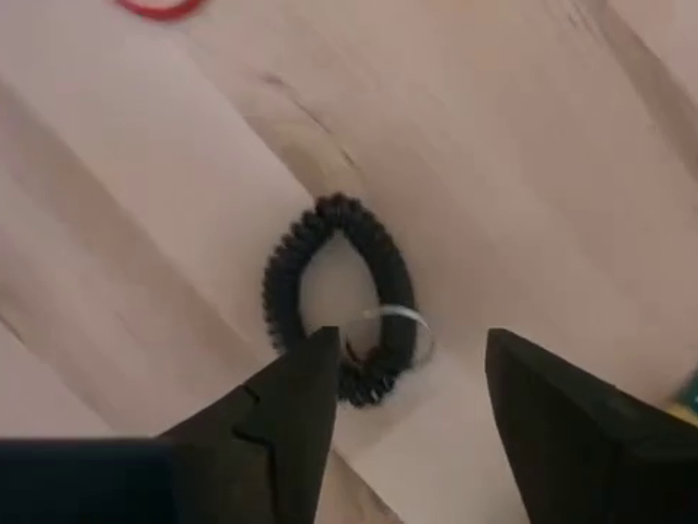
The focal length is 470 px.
Quick one: depth of the spot at pixel (246, 198)?
A: 21.7 centimeters
B: 13.2 centimeters
C: 8.0 centimeters
Answer: B
Between the spot at pixel (655, 181) and the spot at pixel (178, 198), what's the distance?
A: 21.3 centimeters
B: 13.2 centimeters
Answer: B
How long would a straight line from the spot at pixel (675, 134) to the spot at pixel (246, 198) be?
A: 4.7 centimeters
B: 18.9 centimeters
C: 7.5 centimeters
D: 11.9 centimeters
Answer: D
What's the camera depth reading for the spot at pixel (178, 198)?
A: 13.3 centimeters
B: 1.4 centimeters
C: 3.0 centimeters
D: 6.3 centimeters
Answer: A
I want to know how far the spot at pixel (675, 134) is from the camera.
A: 42.7 centimeters
B: 12.3 centimeters
C: 22.9 centimeters
D: 79.7 centimeters
Answer: B
